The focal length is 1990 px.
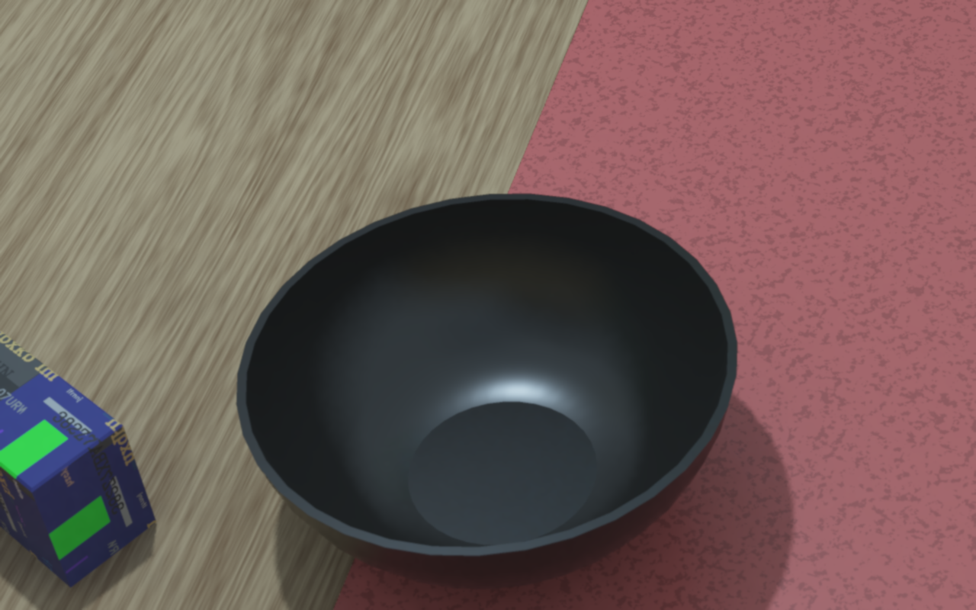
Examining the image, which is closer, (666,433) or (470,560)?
(470,560)

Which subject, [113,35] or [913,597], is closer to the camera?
[913,597]

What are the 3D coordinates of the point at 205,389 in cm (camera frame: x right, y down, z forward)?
(-9.9, 3.0, 69.8)

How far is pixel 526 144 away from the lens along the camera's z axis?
777mm

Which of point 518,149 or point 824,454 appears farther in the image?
point 518,149

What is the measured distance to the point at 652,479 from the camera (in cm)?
62.9

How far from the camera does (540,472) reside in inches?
25.53

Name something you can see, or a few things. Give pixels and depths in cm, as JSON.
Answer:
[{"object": "bowl", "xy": [489, 387], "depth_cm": 67.7}]

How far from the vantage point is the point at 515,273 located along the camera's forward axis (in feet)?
2.225

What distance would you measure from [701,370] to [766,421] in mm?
41

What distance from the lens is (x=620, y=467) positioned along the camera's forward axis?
64.4 centimetres

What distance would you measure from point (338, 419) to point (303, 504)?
80 millimetres

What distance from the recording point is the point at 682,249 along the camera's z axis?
64.0 centimetres

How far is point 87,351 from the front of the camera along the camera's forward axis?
719 millimetres

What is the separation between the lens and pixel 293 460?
628mm

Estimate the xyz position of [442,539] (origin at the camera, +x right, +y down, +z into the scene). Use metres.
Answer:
(-0.014, 0.074, 0.632)

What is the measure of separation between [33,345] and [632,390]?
0.223 meters

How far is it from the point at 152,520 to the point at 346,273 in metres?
0.103
